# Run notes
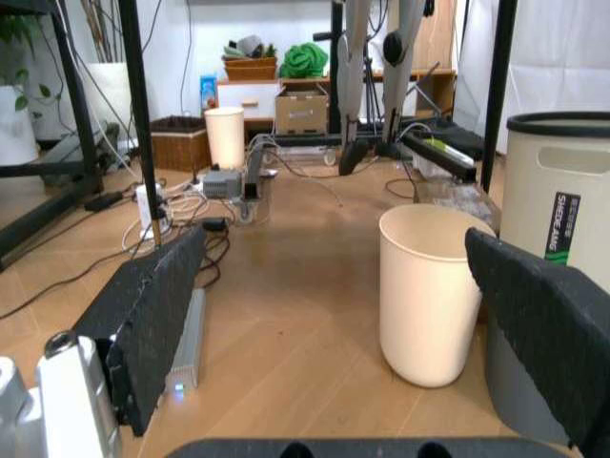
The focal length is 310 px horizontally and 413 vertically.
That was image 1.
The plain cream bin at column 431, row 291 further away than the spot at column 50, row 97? Nope.
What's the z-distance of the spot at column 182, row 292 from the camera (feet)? 0.3 feet.
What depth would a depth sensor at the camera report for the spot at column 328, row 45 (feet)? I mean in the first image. 8.3 feet.
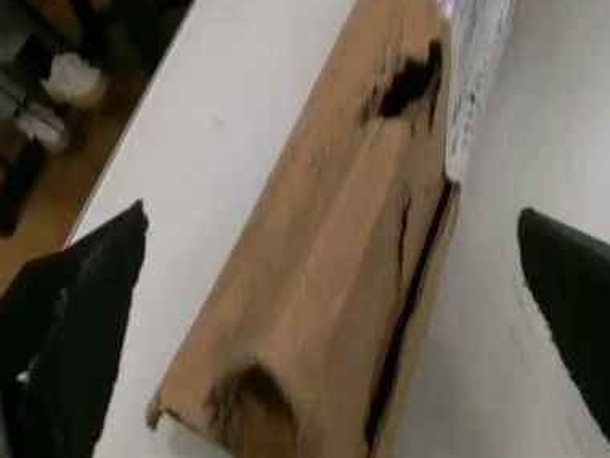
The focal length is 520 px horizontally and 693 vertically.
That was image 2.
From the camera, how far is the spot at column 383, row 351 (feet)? 0.4 feet.
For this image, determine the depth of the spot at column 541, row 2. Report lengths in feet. 0.7 feet.
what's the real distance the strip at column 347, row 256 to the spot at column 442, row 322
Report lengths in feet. 0.3 feet.
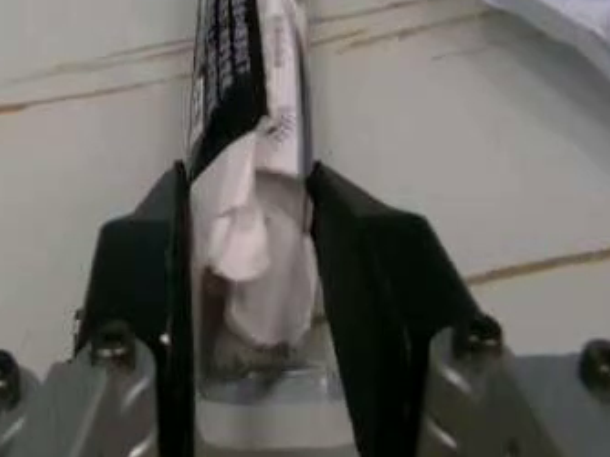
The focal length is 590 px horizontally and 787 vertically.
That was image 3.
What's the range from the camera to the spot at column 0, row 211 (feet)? 0.4 feet.
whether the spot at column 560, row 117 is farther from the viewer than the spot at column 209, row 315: Yep.
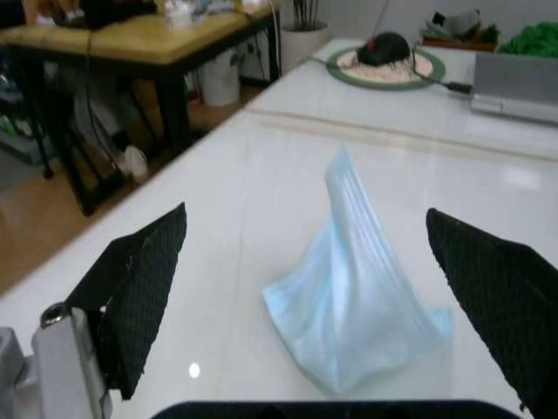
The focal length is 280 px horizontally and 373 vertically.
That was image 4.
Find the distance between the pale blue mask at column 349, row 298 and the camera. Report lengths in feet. 0.7 feet.
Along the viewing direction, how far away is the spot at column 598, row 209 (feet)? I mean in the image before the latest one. 0.5 feet.
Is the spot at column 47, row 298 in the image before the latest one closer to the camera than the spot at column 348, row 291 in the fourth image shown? Yep.
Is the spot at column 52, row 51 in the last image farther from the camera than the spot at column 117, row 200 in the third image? Yep.
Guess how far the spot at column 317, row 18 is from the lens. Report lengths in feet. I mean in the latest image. 7.5 feet.
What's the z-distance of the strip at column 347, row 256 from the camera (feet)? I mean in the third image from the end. 0.3 feet.
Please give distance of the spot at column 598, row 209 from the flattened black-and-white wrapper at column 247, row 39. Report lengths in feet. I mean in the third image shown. 0.3 feet.
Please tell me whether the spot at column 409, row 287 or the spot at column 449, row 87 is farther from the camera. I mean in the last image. The spot at column 449, row 87.
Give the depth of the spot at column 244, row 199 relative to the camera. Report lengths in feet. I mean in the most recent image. 1.0 feet.
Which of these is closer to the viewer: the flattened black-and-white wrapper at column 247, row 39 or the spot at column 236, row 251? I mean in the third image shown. The spot at column 236, row 251.
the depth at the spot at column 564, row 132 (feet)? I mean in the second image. 0.6 feet.
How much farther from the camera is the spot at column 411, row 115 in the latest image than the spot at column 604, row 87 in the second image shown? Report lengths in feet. 0.7 feet.
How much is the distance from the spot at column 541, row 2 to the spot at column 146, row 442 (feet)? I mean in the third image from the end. 0.7 feet.
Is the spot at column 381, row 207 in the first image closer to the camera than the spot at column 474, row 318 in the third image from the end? Nope.
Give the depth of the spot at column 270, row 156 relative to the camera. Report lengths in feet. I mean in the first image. 6.8 feet.
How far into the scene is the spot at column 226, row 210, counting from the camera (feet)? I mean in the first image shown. 4.8 feet.
